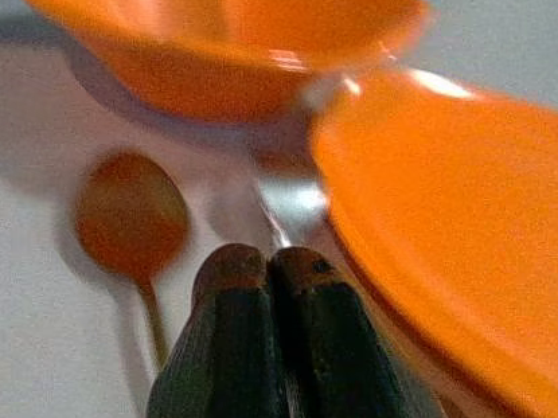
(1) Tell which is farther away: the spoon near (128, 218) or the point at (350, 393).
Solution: The spoon near (128, 218) lies farther out.
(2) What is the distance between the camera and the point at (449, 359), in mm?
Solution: The depth is 169 mm.
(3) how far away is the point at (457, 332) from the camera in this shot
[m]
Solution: The point at (457, 332) sits about 0.167 m away.
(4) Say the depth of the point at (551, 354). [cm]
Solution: 17.3 cm or so.
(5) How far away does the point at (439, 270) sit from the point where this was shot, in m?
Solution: Close to 0.194 m.
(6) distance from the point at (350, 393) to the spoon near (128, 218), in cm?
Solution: Around 13.0 cm, point to point.
